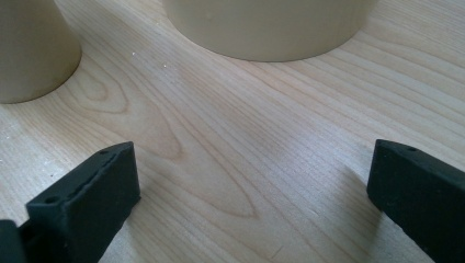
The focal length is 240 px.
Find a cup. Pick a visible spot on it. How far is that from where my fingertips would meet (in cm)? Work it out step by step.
Where the fingertips would meet: at (250, 149), depth ≈ 11.2 cm
Cup: at (259, 30), depth ≈ 10.9 cm
Ahead = object depth − fingertip depth = 10.9 − 11.2 = -0.3 cm
Right of the fingertips ≈ 0.4 cm
Down from the fingertips ≈ -5.5 cm
Distance = √(ahead² + right² + down²) = √((-0.3)² + 0.4² + (-5.5)²) = 5.5 cm
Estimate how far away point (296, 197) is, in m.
0.10
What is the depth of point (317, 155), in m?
0.10
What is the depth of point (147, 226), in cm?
9.0
